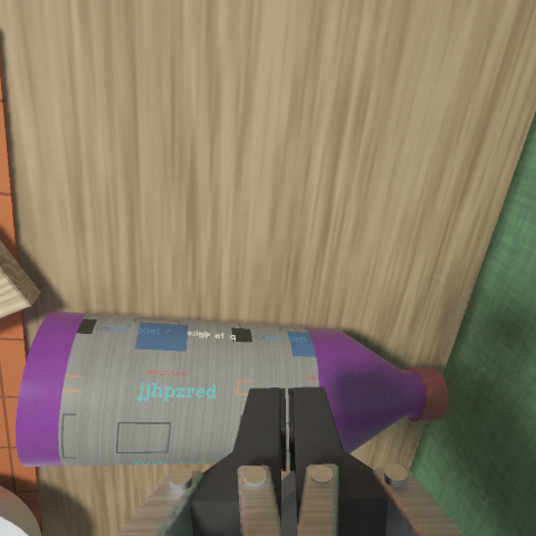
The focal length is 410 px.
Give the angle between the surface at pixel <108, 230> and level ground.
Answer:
~0 deg
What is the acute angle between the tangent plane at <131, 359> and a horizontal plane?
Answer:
~62 deg
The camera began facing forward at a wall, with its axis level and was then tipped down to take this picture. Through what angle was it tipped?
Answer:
~63 deg
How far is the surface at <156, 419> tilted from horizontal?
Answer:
~21 deg
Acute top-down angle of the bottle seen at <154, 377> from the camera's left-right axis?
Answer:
~10 deg
